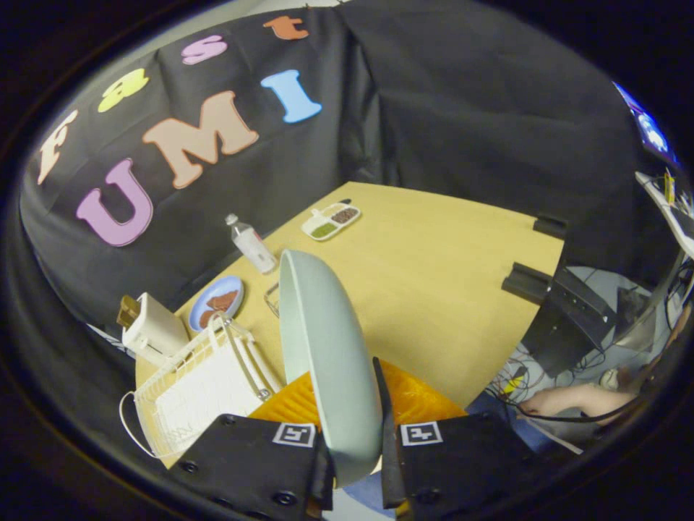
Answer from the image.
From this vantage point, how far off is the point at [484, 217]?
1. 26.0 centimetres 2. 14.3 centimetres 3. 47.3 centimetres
3. 47.3 centimetres
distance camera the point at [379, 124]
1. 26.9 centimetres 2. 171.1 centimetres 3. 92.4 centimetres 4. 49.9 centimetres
3. 92.4 centimetres
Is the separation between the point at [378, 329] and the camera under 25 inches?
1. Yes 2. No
1. Yes
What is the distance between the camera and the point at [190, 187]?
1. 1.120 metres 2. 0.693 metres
2. 0.693 metres
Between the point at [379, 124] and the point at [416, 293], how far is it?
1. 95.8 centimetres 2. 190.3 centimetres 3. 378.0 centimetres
1. 95.8 centimetres
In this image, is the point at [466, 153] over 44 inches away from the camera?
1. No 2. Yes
1. No
